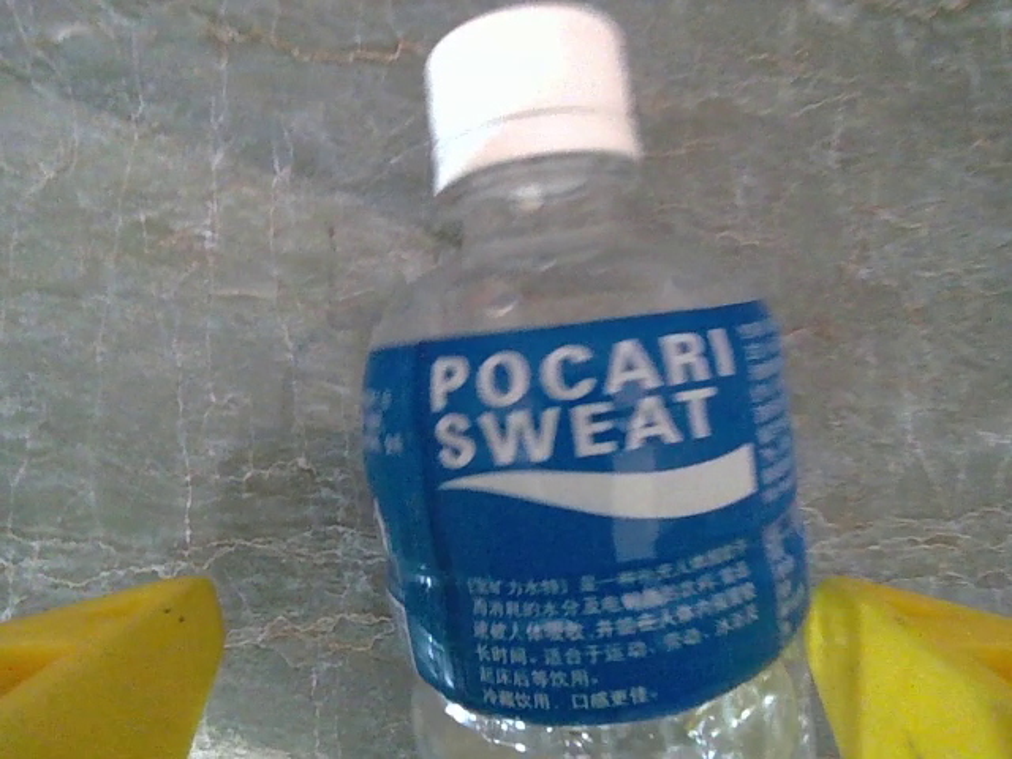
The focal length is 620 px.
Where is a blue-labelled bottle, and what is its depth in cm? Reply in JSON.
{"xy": [577, 426], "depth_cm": 6.8}
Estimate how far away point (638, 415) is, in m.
0.068
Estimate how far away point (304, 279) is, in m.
0.123
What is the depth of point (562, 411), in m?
0.069
